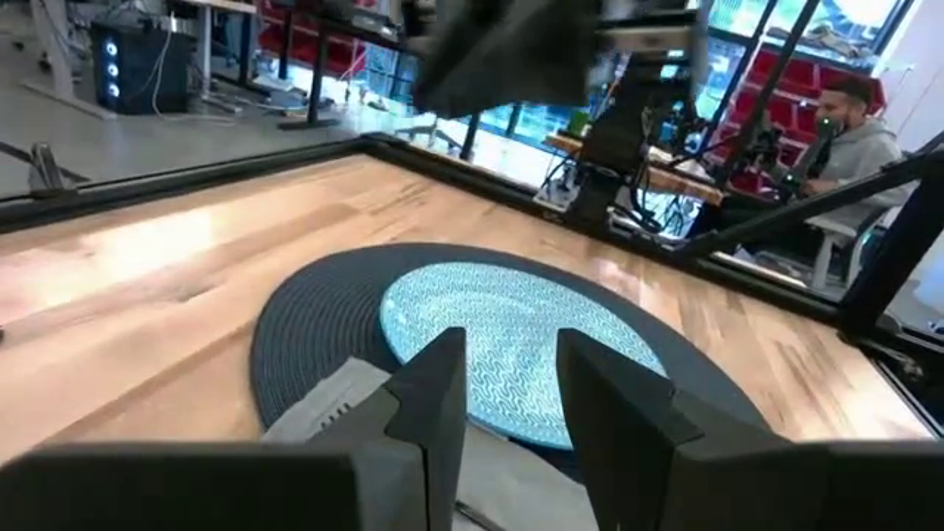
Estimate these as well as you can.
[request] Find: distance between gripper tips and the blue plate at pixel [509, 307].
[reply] 288 millimetres
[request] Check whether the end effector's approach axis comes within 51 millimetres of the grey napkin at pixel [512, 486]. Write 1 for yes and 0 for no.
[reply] 0
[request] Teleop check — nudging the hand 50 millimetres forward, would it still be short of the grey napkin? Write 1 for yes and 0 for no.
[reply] 1
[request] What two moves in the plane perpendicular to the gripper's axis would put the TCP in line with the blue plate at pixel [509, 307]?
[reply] right 17 millimetres, then down 110 millimetres
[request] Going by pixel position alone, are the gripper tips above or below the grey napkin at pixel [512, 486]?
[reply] above
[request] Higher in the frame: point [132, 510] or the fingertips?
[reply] the fingertips
